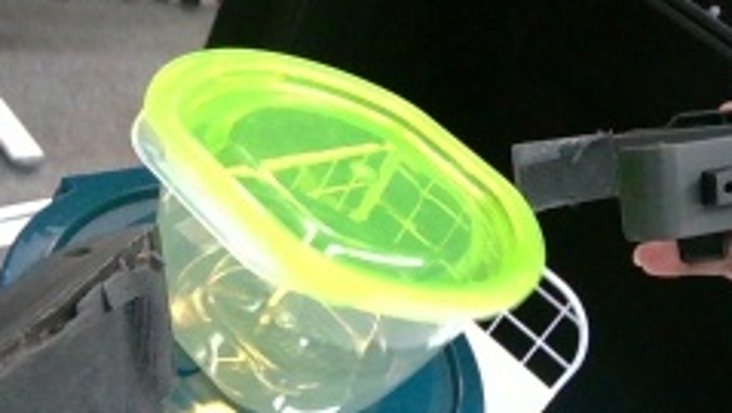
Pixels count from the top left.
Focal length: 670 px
- please estimate depth for pixel (488, 386)
[inches] A rough figure will do. Leave out the unit.
= 13
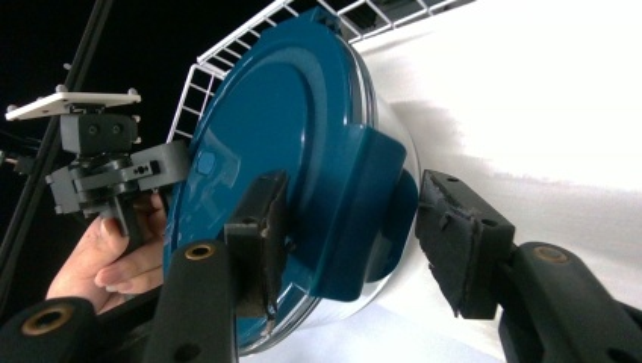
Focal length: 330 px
- please estimate depth for pixel (247, 301)
[inches] A rough figure will do. Leave out the unit.
= 3
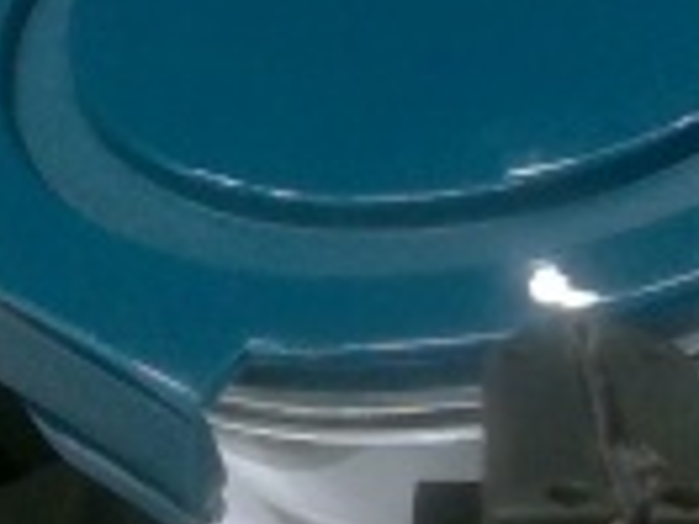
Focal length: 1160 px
- please estimate depth for pixel (124, 473)
[inches] A rough figure will do. Leave out the unit.
= 4
